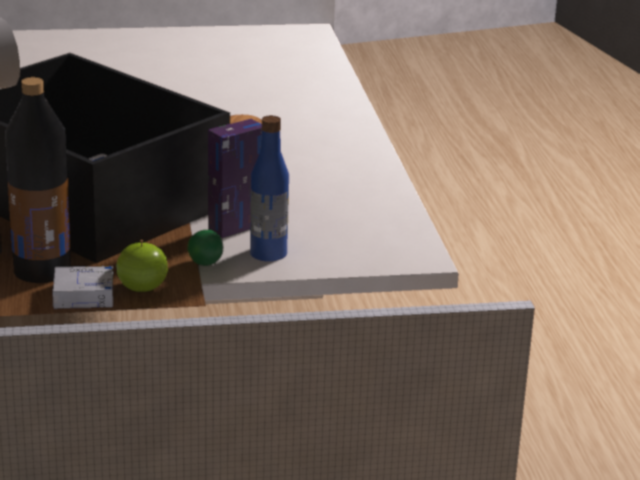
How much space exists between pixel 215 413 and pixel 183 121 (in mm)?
705

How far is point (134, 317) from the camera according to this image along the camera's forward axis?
368.1 centimetres

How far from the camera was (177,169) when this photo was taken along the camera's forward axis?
97.44 inches

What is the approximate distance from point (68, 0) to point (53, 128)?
3.845ft

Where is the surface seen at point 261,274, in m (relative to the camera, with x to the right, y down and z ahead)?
(-0.091, 0.054, 2.388)

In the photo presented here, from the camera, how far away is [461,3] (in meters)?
5.59

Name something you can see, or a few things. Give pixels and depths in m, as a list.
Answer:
- bottle (269, 196): 2.377 m

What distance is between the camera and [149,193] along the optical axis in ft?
8.01

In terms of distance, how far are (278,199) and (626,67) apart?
3.23 metres

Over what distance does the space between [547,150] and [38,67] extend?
230.7cm

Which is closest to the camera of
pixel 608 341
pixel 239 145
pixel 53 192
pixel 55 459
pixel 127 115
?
pixel 55 459

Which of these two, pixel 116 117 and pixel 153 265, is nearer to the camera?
pixel 153 265

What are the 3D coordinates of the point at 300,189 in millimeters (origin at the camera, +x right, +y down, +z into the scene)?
(-34, -88, 2674)

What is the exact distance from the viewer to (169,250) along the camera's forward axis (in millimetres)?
2450

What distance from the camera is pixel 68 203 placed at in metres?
2.40

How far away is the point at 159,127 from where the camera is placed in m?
2.65

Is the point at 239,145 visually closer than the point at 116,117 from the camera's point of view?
Yes

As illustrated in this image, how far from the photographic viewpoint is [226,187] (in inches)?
96.77
